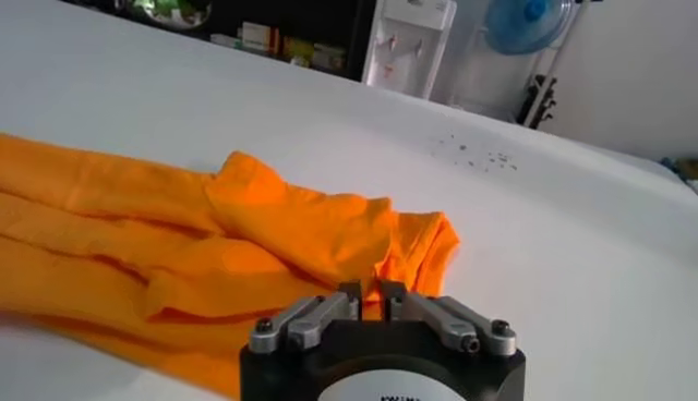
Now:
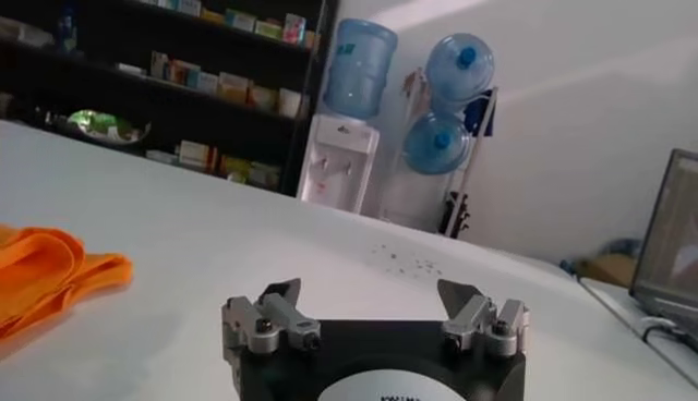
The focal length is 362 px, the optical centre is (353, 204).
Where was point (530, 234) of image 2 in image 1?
[627, 126]
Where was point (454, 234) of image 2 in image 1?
[534, 125]
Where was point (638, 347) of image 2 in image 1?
out of view
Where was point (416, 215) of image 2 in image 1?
[491, 102]
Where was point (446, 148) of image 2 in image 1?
[539, 19]
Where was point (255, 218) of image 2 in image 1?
[316, 105]
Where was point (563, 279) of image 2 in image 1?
[667, 180]
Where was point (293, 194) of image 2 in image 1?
[359, 78]
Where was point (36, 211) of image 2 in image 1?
[110, 99]
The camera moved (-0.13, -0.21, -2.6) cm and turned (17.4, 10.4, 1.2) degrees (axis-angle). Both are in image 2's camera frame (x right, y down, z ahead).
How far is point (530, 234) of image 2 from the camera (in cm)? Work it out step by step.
Match in image 1: (627, 126)
Lens distortion: small
With the camera's turn undone = (627, 126) rotated by (-17.4, -10.4, -1.2) degrees = (531, 235)
Disparity in x = 531 - 530 = 1 px, too small to triangulate
Depth ~ 201.1 cm
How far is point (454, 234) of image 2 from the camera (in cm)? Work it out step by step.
Match in image 1: (534, 125)
Lens distortion: small
With the camera's turn undone = (534, 125) rotated by (-17.4, -10.4, -1.2) degrees = (455, 235)
Disparity in x = 455 - 454 = 1 px, too small to triangulate
Depth ~ 190.4 cm
